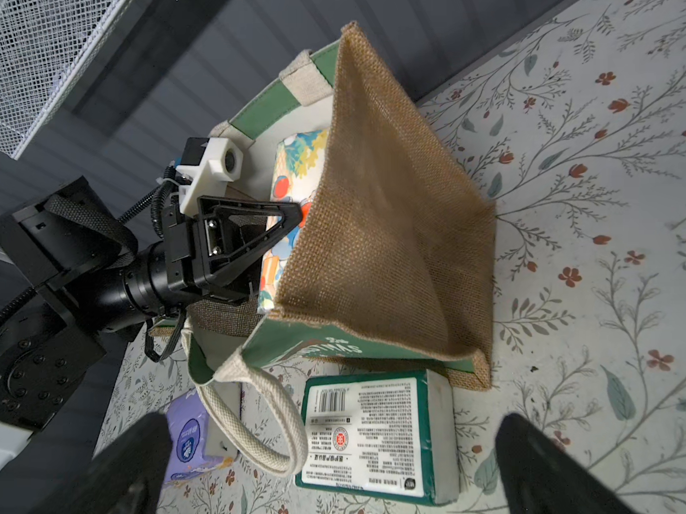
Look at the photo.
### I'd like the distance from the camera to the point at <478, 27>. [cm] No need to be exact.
46 cm

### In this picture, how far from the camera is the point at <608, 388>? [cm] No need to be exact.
26 cm

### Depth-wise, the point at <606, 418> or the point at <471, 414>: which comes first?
the point at <606, 418>

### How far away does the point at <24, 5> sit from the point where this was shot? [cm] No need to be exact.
37 cm

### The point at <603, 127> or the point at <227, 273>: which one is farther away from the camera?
the point at <603, 127>

